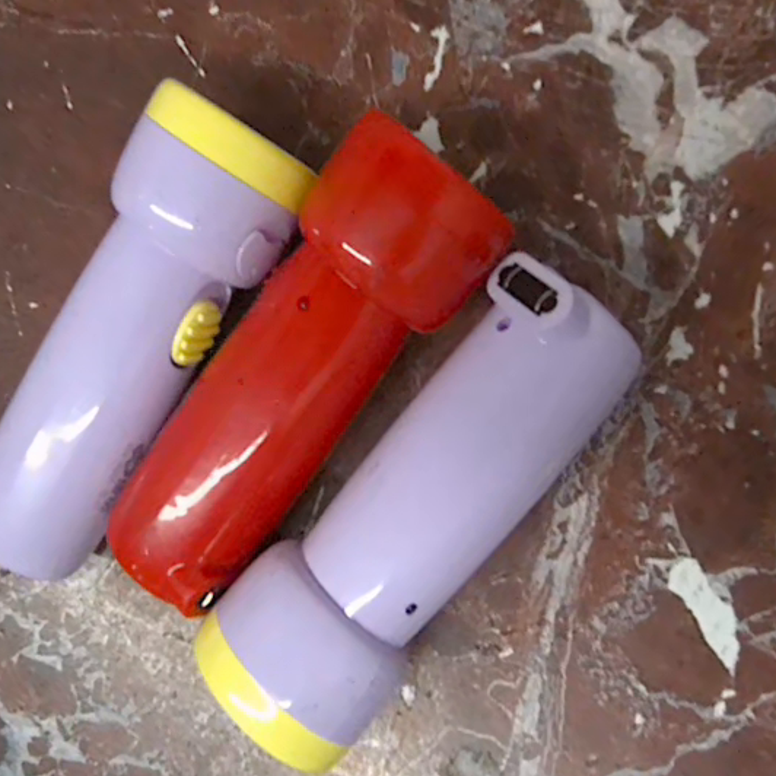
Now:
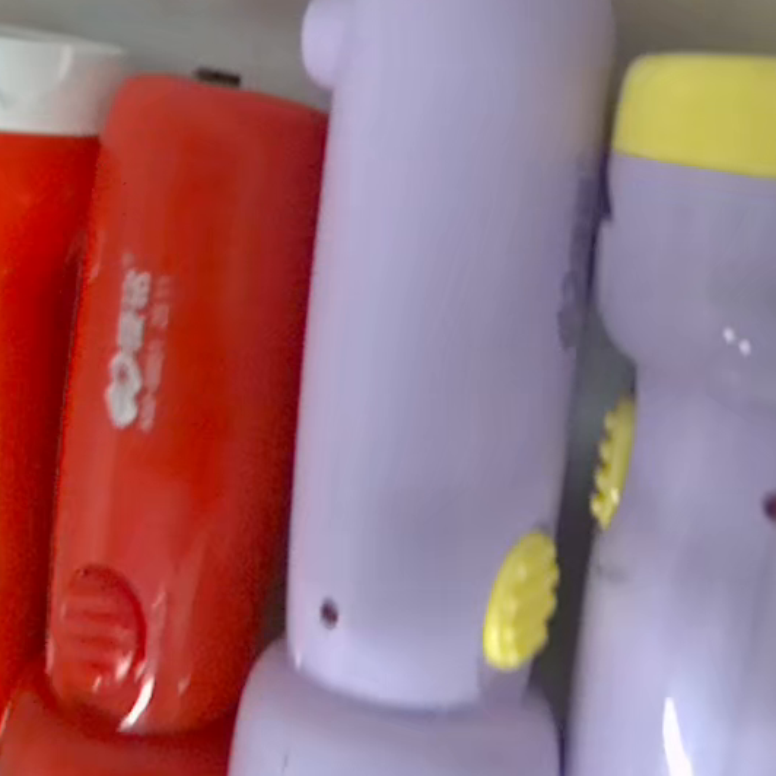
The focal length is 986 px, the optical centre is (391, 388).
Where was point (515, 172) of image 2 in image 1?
out of view
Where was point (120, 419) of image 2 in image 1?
out of view
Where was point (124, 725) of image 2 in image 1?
out of view
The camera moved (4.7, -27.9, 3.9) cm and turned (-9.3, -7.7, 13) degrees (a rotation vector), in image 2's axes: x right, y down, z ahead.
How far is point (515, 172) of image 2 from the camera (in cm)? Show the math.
Same point in image 1: out of view, so can't triangulate
Estimated depth ≈ 11.6 cm
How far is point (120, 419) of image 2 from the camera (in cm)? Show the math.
Same point in image 1: out of view, so can't triangulate
Estimated depth ≈ 13.4 cm
